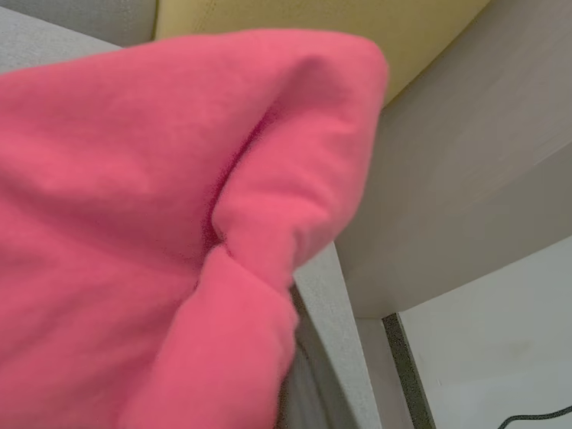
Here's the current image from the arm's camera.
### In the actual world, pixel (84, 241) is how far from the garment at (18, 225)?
Around 0.7 in

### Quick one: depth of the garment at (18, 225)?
Around 3.6 in

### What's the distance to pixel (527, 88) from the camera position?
Around 16.2 in

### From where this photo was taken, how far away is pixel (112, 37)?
Around 17.3 in

